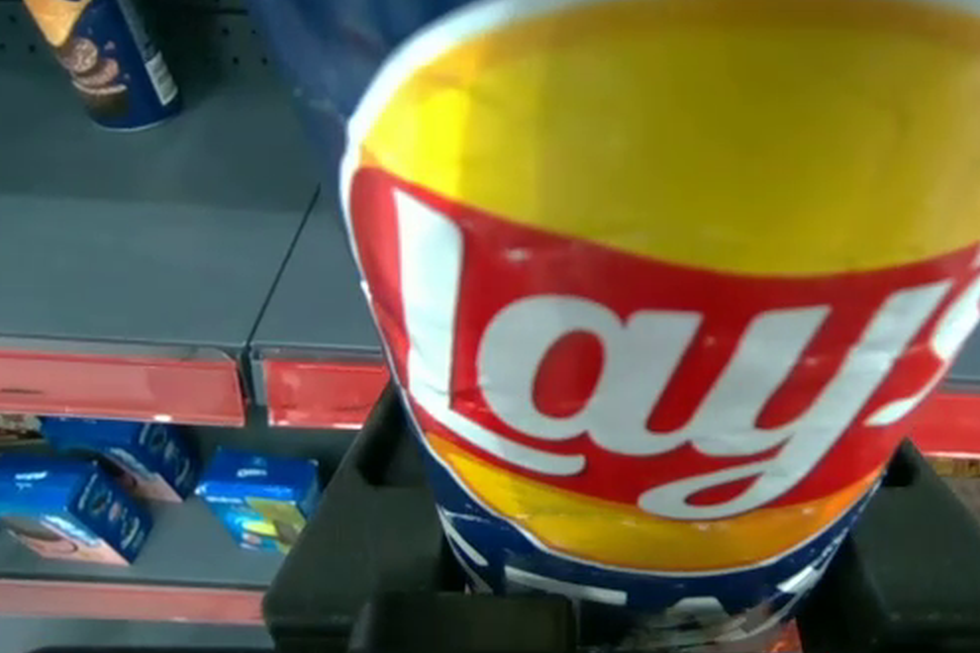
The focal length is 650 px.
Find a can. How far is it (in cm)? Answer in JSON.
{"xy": [78, 0], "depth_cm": 46.0}
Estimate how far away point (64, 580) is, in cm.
64.8
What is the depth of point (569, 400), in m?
0.056
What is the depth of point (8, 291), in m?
0.394
